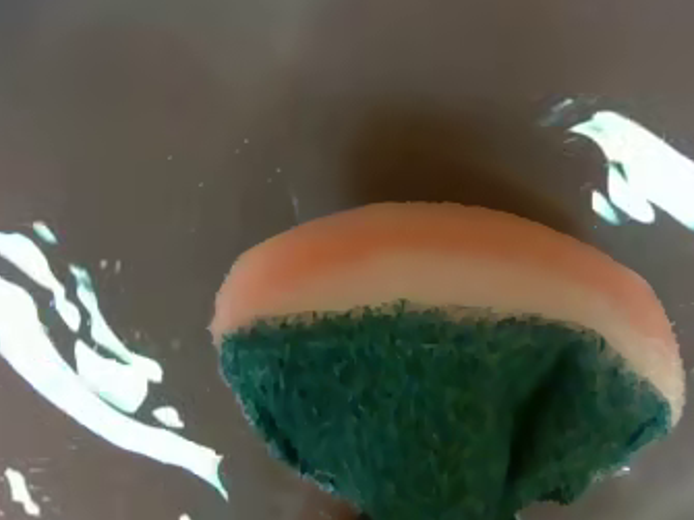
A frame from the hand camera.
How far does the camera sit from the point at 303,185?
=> 0.101 m.
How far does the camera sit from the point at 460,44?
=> 0.092 m.
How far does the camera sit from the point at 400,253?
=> 0.078 m.
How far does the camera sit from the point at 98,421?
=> 0.118 m.
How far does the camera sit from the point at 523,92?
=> 0.093 m.
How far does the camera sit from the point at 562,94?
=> 0.093 m.
